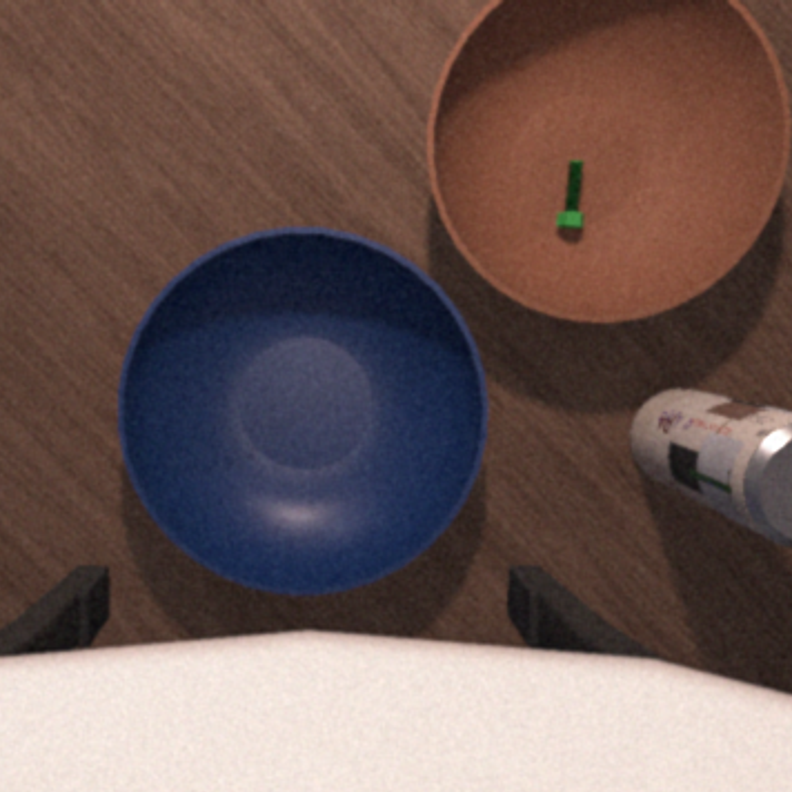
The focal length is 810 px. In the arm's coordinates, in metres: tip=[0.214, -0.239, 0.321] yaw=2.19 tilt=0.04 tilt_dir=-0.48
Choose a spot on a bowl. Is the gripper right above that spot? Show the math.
Bowl: at (303, 410)
Going straight down, the gripper lands at: (327, 402)
Error right in the picture: about -0.014 m
Error up in the picture: about -0.005 m
Picture right, in the arm's axes = (cos(yaw), sin(yaw)) = (cos(2.19), sin(2.19)) = (-0.580, 0.814)
Picture up, in the arm's axes = (-sin(yaw), cos(yaw)) = (-0.814, -0.580)
Move = error right * picture right + error up * picture up = -0.014 * (-0.580, 0.814) + (-0.005) * (-0.814, -0.580) = (0.012, -0.008) m
New position = tip + move = (0.214, -0.239) + (0.012, -0.008) = (0.226, -0.247) m
Length of the move = sqrt(0.012^2 + (-0.008)^2) = 0.014 m
Lined up (within 0.02 m)? 0.014 < 0.02, so yes
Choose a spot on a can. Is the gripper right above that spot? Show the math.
Can: at (759, 466)
Going straight down, the gripper lands at: (327, 402)
Error right in the picture: about 0.171 m
Error up in the picture: about -0.010 m
Picture right, in the arm's axes = (cos(yaw), sin(yaw)) = (cos(2.19), sin(2.19)) = (-0.580, 0.814)
Picture up, in the arm's axes = (-sin(yaw), cos(yaw)) = (-0.814, -0.580)
Move = error right * picture right + error up * picture up = 0.171 * (-0.580, 0.814) + (-0.010) * (-0.814, -0.580) = (-0.091, 0.145) m
New position = tip + move = (0.214, -0.239) + (-0.091, 0.145) = (0.123, -0.094) m
Length of the move = sqrt((-0.091)^2 + 0.145^2) = 0.171 m
Lined up (within 0.02 m)? 0.171 >= 0.02, so no
